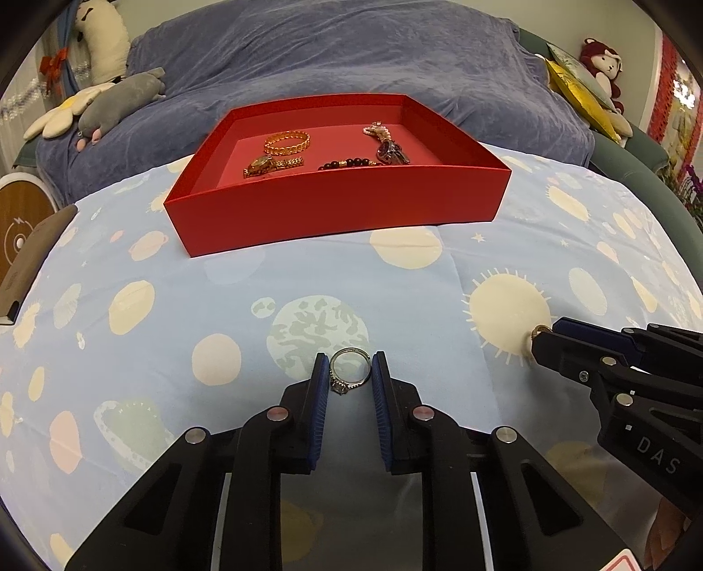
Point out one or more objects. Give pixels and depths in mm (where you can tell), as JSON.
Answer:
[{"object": "dark watch", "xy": [389, 149], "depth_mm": 243}, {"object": "brown notebook", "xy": [27, 264]}, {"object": "blue blanket", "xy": [352, 57]}, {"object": "thin silver ring", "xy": [349, 371]}, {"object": "gold bangle", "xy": [288, 143]}, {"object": "dark bead bracelet", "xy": [347, 164]}]

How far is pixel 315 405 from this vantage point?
0.083m

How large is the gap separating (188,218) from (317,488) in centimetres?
16.5

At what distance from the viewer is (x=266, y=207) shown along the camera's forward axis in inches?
6.08

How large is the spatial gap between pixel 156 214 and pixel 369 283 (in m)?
0.219

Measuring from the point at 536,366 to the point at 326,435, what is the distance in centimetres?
11.8

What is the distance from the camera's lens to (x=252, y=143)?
0.959 feet

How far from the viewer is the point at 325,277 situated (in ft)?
0.526

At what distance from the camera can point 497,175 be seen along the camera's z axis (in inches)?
6.31

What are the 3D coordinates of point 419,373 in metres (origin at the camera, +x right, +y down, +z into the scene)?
(0.032, 0.038, 0.126)

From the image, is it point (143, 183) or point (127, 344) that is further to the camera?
point (143, 183)

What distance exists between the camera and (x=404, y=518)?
0.274ft

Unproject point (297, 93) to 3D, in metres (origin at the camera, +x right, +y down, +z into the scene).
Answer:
(-0.149, -0.540, 0.569)

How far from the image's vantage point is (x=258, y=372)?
4.88 inches

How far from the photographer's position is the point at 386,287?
15.7cm

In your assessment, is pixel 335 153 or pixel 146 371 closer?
pixel 146 371

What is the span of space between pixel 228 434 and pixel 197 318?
0.092 m

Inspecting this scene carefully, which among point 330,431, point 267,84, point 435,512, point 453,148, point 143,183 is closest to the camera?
point 435,512
